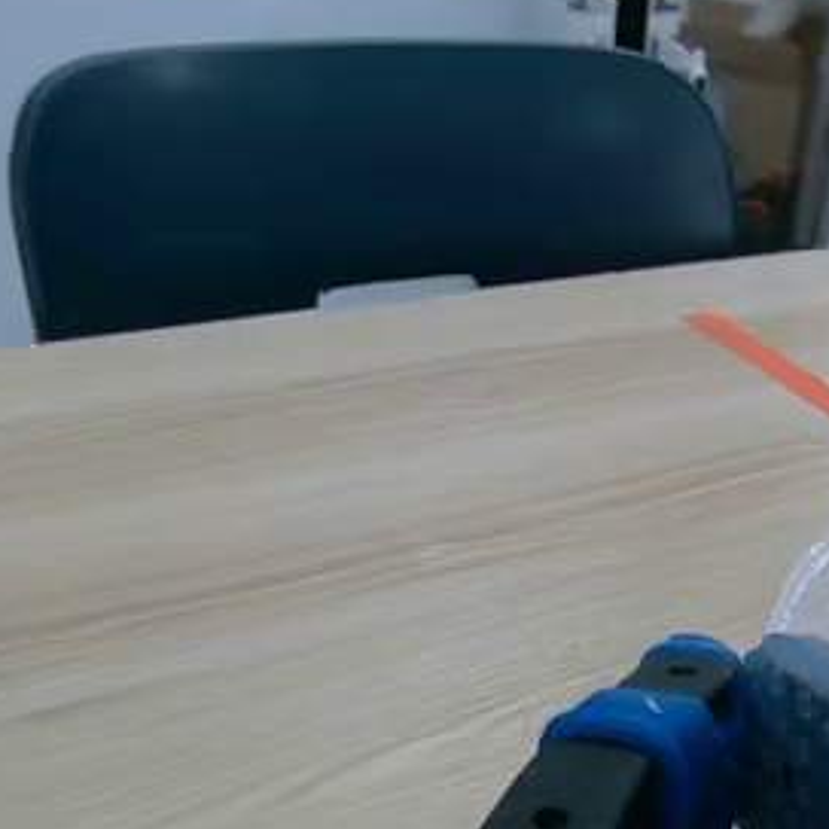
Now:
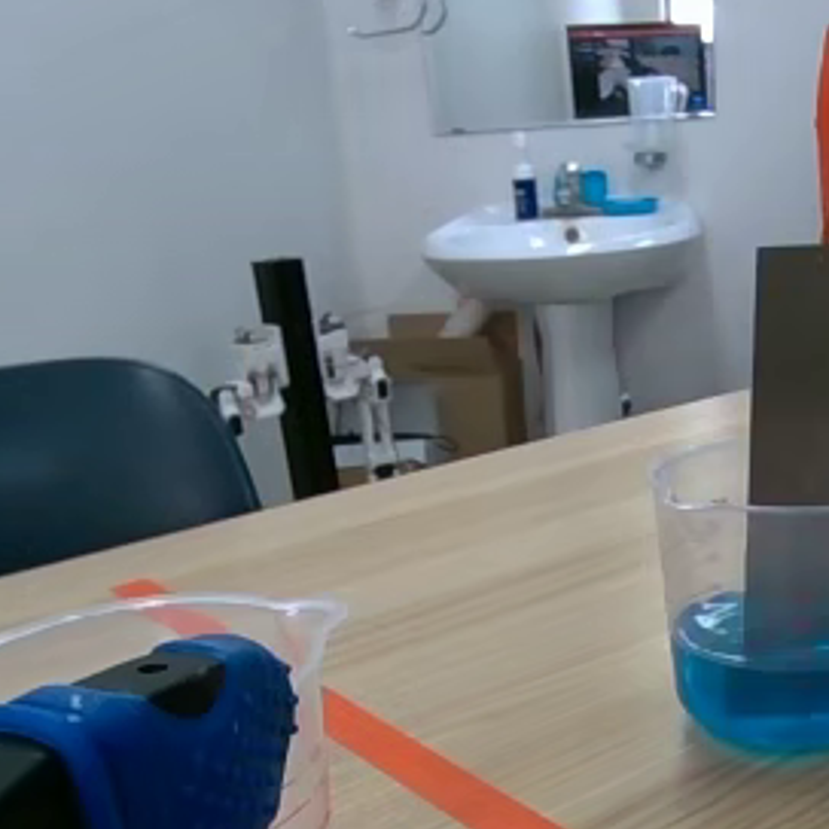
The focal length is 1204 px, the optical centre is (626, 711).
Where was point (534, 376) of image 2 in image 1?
out of view
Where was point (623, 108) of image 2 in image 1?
out of view
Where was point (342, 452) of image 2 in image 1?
hidden
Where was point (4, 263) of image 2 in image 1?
out of view
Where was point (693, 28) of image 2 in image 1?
out of view
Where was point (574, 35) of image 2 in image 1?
out of view
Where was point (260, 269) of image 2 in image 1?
out of view
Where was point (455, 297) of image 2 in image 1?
out of view
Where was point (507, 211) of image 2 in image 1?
out of view
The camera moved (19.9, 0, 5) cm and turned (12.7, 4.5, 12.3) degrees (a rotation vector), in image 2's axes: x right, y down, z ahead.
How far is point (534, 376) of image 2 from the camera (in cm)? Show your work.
Same point in image 1: out of view, so can't triangulate
Depth by eye ≈ 244.4 cm
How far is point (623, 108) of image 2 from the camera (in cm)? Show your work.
Same point in image 1: out of view, so can't triangulate
Depth by eye ≈ 264.6 cm
